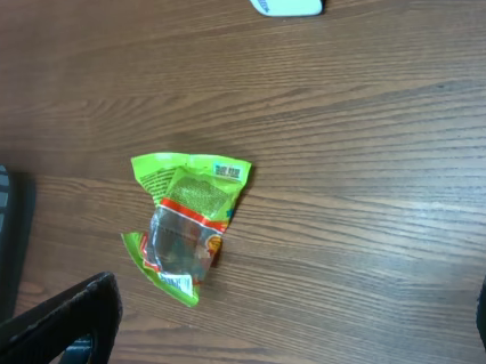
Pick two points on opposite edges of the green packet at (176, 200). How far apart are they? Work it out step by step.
Real span: about 14.2 cm
Endpoints: (146, 276), (195, 155)
Apparent span = sqrt((195 - 146)^2 + (276 - 155)^2) = 131 px
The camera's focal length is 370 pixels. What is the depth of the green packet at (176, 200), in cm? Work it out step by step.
Distance = focal length * real span / apparent span = 370 * 14.2 / 131 = 40.1 cm
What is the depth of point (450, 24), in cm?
37.3
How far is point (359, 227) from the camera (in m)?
0.37
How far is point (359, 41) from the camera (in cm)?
41.0
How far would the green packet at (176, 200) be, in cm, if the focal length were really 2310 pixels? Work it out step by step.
Distance = focal length * real span / apparent span = 2310 * 14.2 / 131 = 250.4 cm
